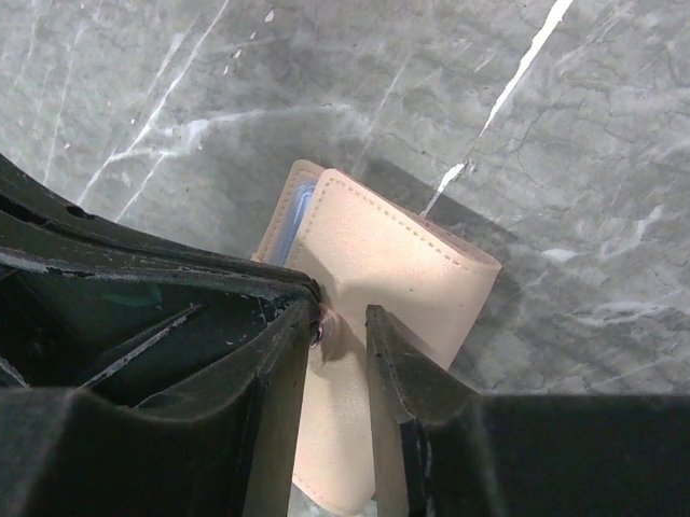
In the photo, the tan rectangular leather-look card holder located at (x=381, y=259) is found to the right of the gripper.
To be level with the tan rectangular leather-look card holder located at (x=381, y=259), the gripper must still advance 1.3 centimeters.
